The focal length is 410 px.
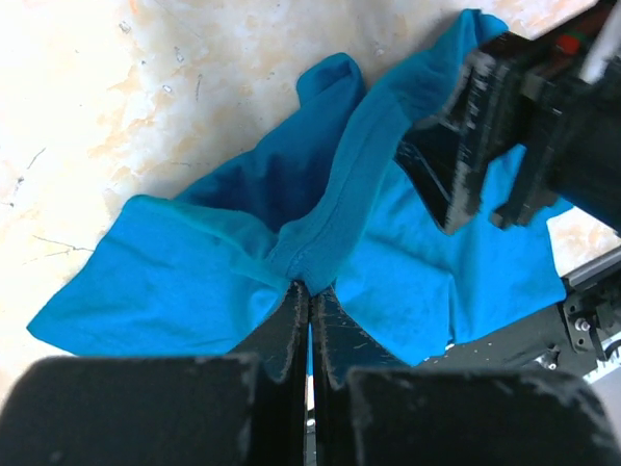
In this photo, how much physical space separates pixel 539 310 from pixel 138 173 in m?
0.378

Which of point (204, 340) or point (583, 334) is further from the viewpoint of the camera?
point (583, 334)

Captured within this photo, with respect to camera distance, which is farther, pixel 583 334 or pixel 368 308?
pixel 583 334

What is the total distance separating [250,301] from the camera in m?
0.301

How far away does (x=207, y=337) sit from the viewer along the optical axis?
1.053 feet

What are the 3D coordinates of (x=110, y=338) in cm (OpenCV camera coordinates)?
(-15.2, 8.0, 30.6)

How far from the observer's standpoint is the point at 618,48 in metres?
0.141

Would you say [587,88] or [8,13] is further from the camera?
[8,13]

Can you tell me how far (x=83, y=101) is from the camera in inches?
11.06

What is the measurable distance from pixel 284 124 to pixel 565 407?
0.937 feet

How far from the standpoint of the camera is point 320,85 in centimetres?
30.5

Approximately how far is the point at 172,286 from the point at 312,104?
6.76 inches

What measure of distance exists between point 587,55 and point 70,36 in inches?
11.80

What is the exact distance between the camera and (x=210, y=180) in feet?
0.976

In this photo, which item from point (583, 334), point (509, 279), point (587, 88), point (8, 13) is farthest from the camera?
point (583, 334)

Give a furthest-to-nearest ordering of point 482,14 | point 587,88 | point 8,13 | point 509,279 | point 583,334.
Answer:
1. point 583,334
2. point 509,279
3. point 482,14
4. point 8,13
5. point 587,88

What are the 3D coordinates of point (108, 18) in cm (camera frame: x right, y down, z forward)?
(-13.9, -14.8, 27.7)

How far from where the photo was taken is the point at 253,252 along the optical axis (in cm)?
27.1

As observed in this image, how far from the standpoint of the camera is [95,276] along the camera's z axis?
29.6 cm

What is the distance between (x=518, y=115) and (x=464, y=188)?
4.0 centimetres

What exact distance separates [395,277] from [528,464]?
316 millimetres

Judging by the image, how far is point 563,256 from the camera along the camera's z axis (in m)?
0.410

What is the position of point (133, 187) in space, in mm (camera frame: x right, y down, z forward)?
(-130, -33, 298)
